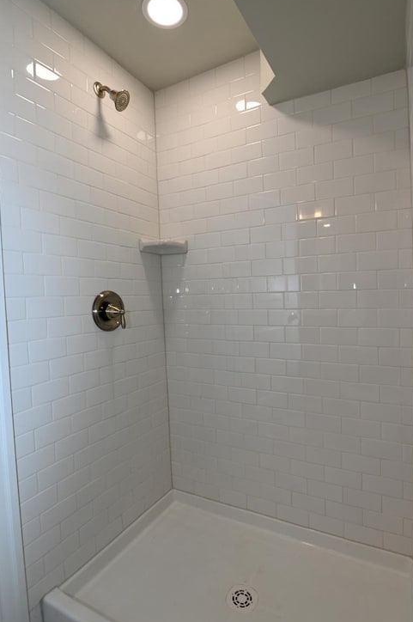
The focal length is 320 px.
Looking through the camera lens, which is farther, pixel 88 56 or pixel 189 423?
pixel 189 423

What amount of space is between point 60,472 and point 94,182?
132 cm

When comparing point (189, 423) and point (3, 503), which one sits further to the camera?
point (189, 423)

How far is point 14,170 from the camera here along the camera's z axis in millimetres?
1240

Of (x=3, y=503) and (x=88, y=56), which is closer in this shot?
(x=3, y=503)

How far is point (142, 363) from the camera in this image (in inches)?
72.7

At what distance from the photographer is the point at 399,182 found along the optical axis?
1342 millimetres

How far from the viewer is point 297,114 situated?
60.5 inches

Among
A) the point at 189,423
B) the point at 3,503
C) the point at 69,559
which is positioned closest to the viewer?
the point at 3,503

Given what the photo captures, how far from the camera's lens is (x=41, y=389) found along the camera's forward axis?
1337 millimetres

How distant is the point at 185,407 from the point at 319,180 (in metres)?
1.46

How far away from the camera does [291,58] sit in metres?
1.29

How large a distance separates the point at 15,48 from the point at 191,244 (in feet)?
3.58

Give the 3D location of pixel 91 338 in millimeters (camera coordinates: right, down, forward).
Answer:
(-542, 130, 1547)

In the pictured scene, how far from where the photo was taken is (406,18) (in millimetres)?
1060

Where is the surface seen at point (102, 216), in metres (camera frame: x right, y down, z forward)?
(-0.51, -0.47, 1.61)

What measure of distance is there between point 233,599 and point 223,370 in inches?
38.8

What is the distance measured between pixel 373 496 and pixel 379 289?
3.18 feet

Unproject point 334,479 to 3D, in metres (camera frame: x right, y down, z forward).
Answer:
(0.63, 0.83, 1.58)

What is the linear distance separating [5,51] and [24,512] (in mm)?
1741

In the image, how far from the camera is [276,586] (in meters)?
1.42

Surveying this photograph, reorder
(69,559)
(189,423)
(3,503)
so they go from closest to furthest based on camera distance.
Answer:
1. (3,503)
2. (69,559)
3. (189,423)

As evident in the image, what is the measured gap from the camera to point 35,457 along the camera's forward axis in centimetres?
132
